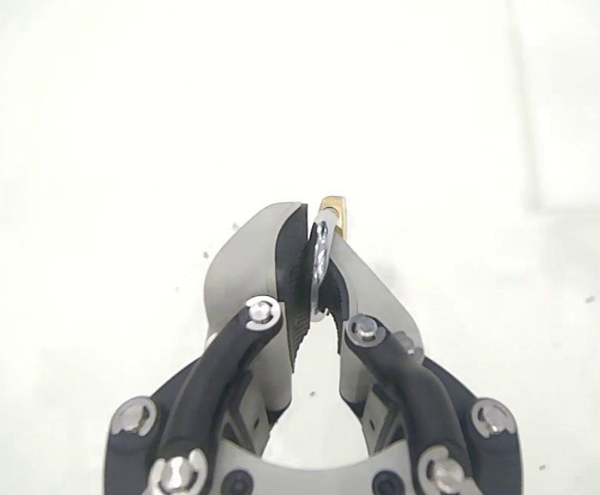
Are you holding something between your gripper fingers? Yes, there is a small metal object between my fingers.
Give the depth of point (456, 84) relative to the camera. 197 mm
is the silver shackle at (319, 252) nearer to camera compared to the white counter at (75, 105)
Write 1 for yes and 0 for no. 1
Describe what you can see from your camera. My two grey and black gripper fingers are nearly closed around a small object with a shiny silver loop and a gold-coloured part. Behind them is a bright, mostly empty white surface with a few small dark specks.
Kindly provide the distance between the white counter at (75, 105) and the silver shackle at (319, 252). 202 mm
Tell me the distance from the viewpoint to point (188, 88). 212 mm
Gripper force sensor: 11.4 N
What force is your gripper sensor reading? My gripper force sensor reads 11.4 N.
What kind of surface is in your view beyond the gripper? A plain white surface
